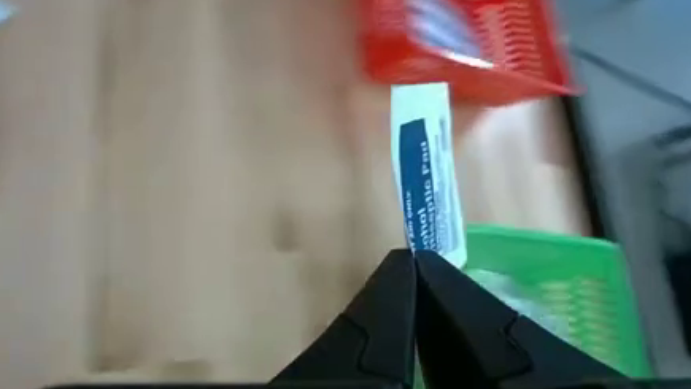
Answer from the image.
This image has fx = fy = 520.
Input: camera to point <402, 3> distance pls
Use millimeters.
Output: 271 millimeters
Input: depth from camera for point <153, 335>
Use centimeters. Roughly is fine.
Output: 20 centimeters
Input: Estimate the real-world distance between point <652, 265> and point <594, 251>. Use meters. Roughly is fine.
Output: 2.44 meters
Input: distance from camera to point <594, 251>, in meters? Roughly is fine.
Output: 0.31 meters
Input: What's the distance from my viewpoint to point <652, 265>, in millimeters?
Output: 2357 millimeters
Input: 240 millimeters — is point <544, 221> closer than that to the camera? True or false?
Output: False
